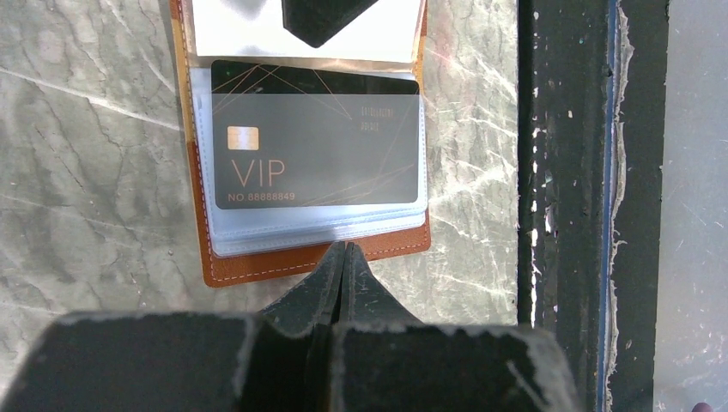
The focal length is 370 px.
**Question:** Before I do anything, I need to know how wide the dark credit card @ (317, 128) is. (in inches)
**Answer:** Roughly 2.1 in.

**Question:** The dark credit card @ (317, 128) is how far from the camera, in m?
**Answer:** About 0.148 m from the camera.

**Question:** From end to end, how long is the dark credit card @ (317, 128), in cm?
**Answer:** I make the dark credit card @ (317, 128) about 8.4 cm.

